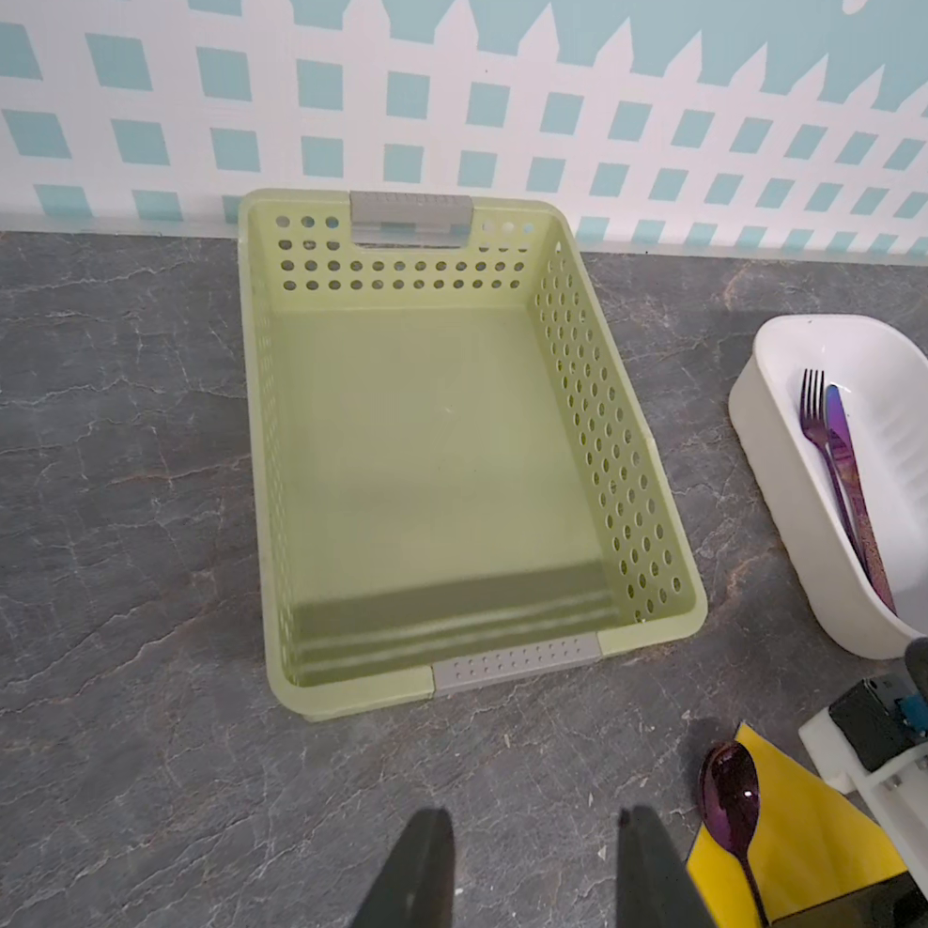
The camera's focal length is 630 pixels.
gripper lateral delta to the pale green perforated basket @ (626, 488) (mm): right: 61
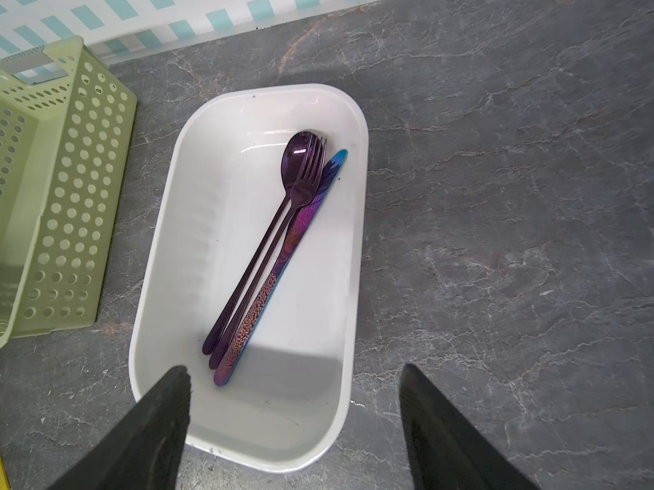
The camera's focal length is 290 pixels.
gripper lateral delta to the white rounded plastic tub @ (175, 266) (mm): left: 97
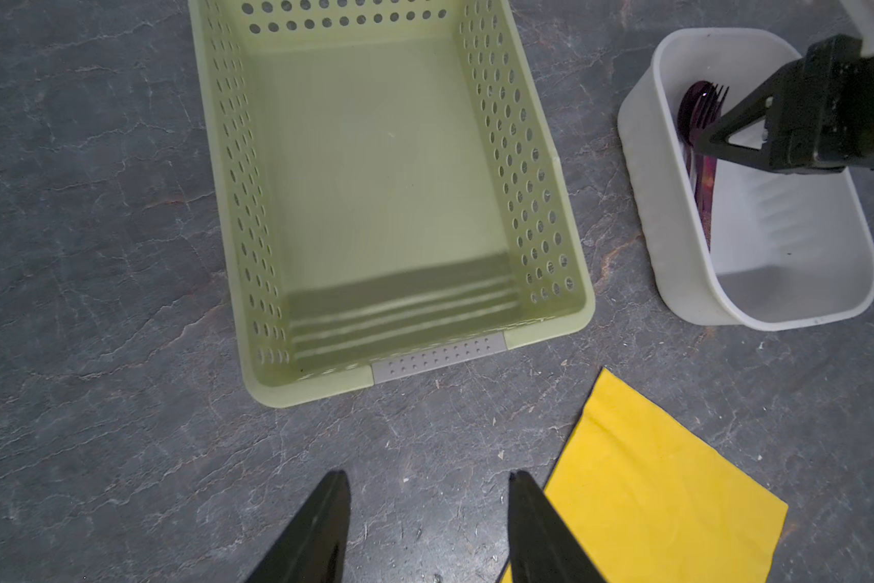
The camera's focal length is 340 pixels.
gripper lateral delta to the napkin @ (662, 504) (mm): right: 196
